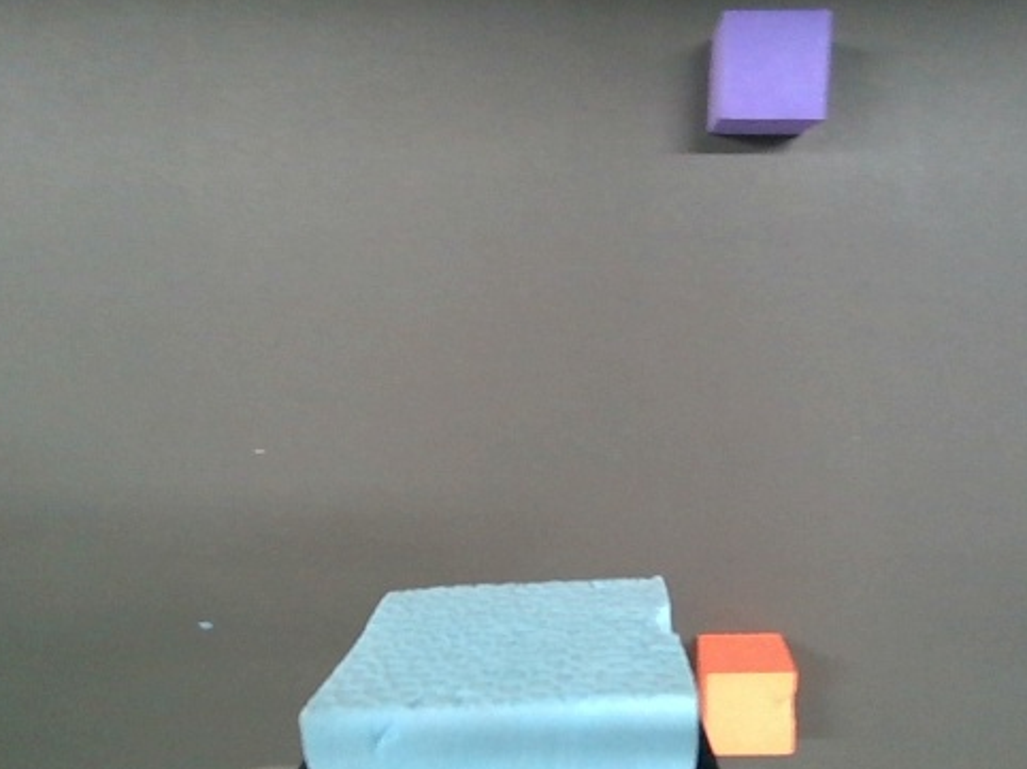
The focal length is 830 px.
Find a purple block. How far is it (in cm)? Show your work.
Location: (770, 54)
Edge pixels: (712, 69), (827, 75)
Apparent size = √((827 - 712)² + (75 - 69)²) = 115 px
True size ≈ 6.6 cm
Distance = focal length × true size / apparent size = 830 × 6.6 / 115 = 47.6 cm
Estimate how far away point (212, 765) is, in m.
0.665
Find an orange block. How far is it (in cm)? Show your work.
Location: (746, 672)
Edge pixels: (747, 633), (747, 755)
Apparent size = 755 - 633 = 122 px
True size ≈ 8.3 cm
Distance = focal length × true size / apparent size = 830 × 8.3 / 122 = 56.5 cm
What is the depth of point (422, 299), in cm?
57.4
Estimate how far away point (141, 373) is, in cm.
60.0
